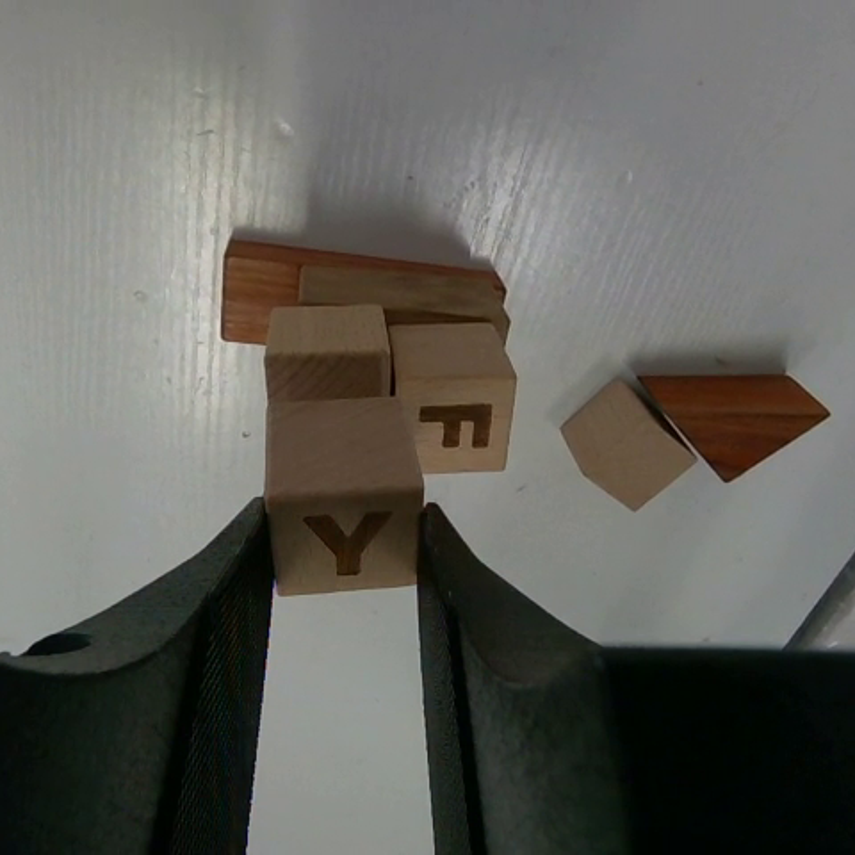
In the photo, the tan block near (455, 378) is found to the right of the gripper.
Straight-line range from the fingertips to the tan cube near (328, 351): 0.040 m.
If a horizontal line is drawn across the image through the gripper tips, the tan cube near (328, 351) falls above it.
